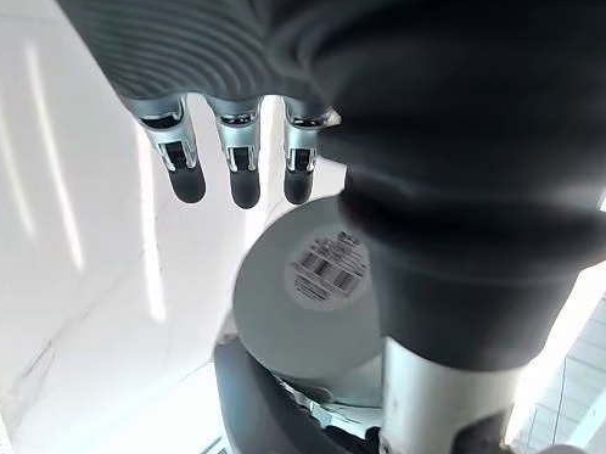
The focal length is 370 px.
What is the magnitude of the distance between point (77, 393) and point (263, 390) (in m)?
0.689

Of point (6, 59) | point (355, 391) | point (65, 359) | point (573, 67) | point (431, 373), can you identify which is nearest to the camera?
point (573, 67)

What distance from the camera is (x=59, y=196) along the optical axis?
0.571m

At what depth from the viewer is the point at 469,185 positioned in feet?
0.150

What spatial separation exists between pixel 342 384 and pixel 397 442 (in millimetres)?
86

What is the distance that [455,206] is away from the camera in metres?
0.047

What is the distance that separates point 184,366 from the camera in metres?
0.921

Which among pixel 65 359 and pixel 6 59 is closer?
pixel 6 59

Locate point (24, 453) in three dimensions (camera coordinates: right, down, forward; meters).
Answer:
(-0.508, 0.413, 0.654)

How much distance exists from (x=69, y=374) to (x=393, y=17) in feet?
2.725

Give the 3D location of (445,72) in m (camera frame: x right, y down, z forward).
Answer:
(0.017, -0.019, 0.045)

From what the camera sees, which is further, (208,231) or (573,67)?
(208,231)

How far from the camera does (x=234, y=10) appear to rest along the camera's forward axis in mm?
62

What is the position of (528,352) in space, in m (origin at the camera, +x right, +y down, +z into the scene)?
(0.035, 0.019, 0.055)

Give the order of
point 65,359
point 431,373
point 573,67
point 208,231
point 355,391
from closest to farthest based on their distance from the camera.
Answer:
point 573,67
point 431,373
point 355,391
point 65,359
point 208,231

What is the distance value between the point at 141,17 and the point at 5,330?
68.7 centimetres

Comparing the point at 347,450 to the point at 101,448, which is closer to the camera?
the point at 347,450

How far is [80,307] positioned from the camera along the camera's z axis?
0.657 meters

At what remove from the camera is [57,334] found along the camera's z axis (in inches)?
25.08

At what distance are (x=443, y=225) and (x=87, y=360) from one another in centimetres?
82.4

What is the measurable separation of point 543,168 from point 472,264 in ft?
0.048

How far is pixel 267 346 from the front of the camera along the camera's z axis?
0.180m

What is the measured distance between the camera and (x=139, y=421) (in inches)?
33.95
